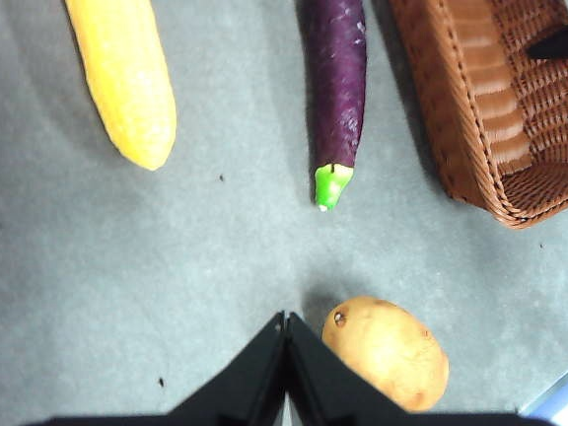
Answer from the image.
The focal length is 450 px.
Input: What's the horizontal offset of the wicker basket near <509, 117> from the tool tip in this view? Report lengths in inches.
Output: right by 8.6 in
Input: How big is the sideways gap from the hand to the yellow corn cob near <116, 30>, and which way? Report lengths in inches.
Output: left by 3.2 in
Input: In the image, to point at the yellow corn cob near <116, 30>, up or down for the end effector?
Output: up
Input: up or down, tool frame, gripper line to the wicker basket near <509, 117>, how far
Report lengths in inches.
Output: up by 1.1 in
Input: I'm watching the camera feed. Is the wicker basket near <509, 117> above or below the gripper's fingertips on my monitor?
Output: above
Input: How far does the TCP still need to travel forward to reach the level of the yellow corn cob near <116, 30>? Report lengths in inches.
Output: roughly 4.9 in
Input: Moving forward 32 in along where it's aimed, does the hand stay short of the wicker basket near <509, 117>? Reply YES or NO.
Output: NO
